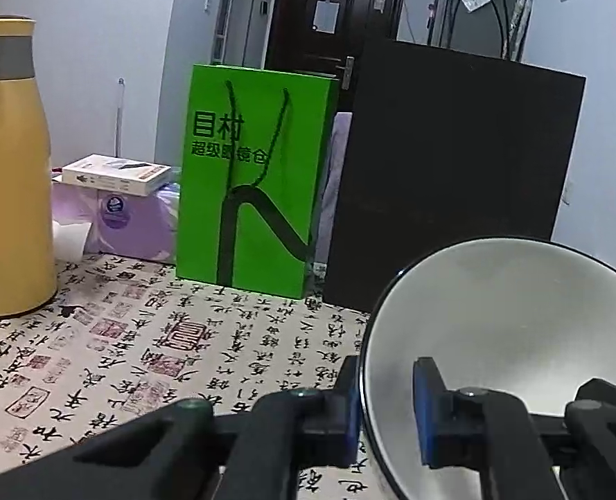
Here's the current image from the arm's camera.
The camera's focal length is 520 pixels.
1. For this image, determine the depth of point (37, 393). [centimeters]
Estimated at 42 centimeters.
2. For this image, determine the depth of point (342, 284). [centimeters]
Estimated at 66 centimeters.
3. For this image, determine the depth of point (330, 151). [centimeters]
Estimated at 68 centimeters.
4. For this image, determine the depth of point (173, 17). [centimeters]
Estimated at 275 centimeters.
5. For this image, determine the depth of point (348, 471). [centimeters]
Estimated at 39 centimeters.
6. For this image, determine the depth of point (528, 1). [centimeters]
Estimated at 279 centimeters.
